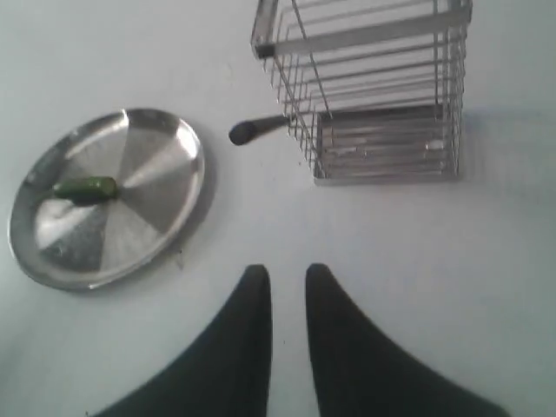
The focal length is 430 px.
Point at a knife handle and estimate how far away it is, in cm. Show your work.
Position in the image: (256, 129)
Opposite edges: (229, 139), (281, 115)
Span in the image = √((281 - 229)² + (139 - 115)²) = 57 px
Physical span ≈ 7.5 cm
Depth = focal length · physical span / span in the image = 430 · 7.5 / 57 = 56.6 cm
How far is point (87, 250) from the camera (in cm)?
50.8
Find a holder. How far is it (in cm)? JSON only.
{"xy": [373, 96], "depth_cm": 54.2}
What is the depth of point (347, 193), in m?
0.473
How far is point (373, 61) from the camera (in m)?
0.579
